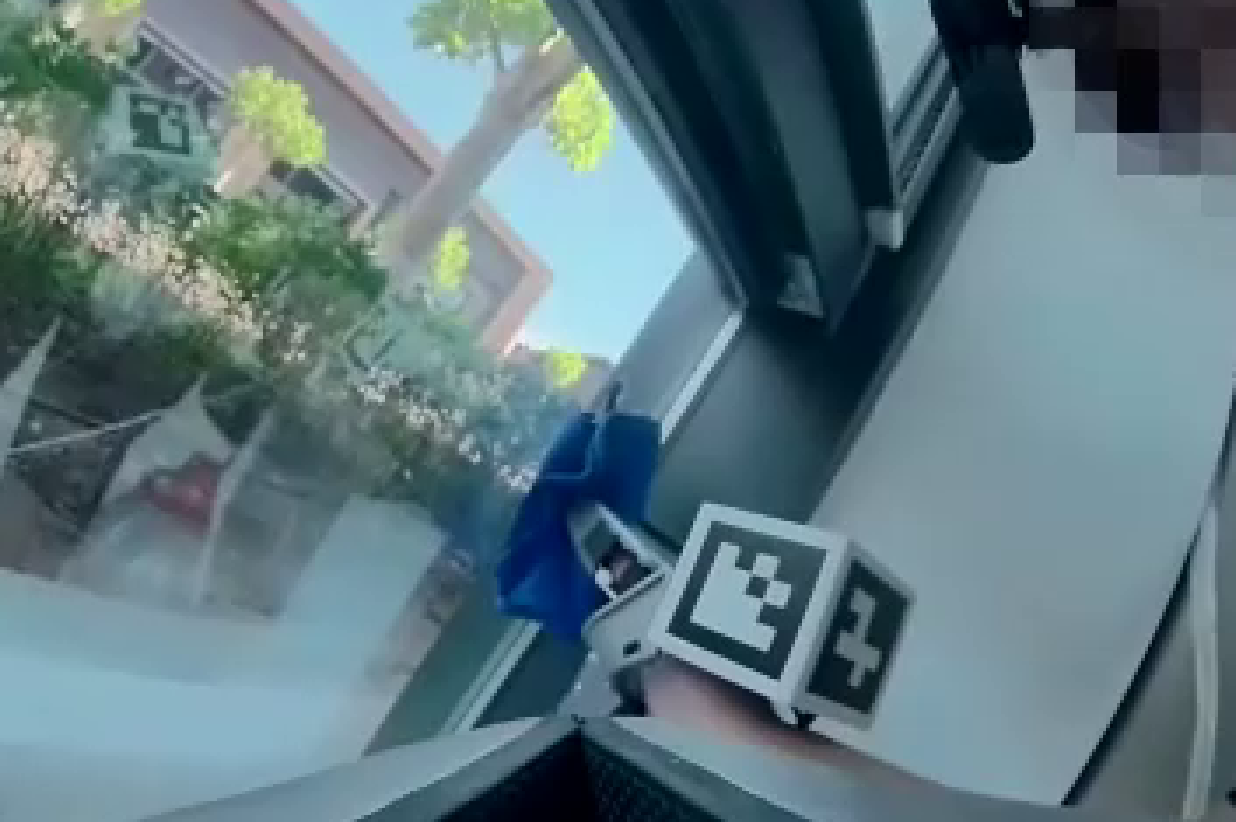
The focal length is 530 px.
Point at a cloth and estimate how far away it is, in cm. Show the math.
Pixel: (561, 512)
Edge pixels: (529, 621), (632, 415)
Apparent size = √((632 − 529)² + (621 − 415)²) = 230 px
Actual size ≈ 14.5 cm
Depth = focal length × actual size / apparent size = 530 × 14.5 / 230 = 33.4 cm
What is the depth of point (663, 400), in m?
0.414
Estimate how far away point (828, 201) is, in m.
0.301
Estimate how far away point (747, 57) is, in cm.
21.4
